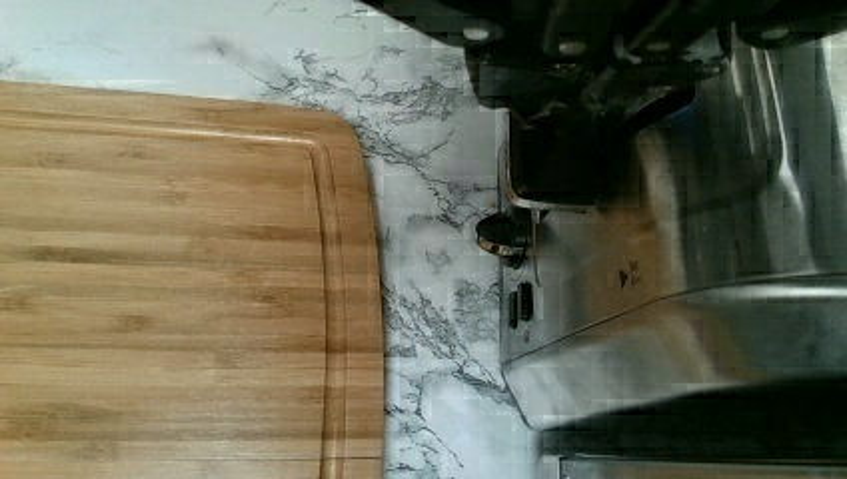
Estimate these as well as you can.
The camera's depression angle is 69°.
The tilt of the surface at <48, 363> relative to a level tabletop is 0°.
